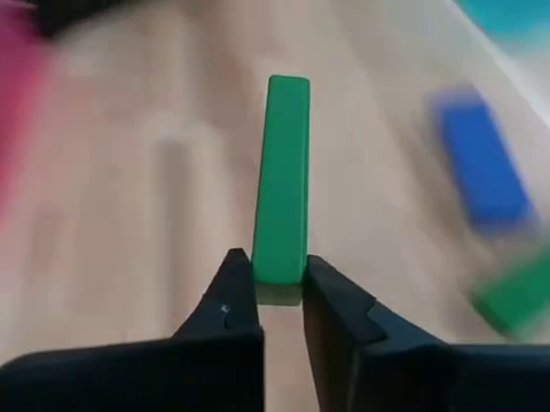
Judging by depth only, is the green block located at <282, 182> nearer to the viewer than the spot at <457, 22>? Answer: Yes
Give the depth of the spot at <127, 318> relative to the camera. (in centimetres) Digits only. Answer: 20.8
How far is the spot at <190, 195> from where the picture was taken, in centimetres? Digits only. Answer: 24.1
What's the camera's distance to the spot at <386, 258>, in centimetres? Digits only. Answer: 18.5
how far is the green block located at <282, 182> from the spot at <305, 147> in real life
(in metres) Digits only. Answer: 0.015
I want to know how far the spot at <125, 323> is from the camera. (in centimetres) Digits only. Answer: 20.8
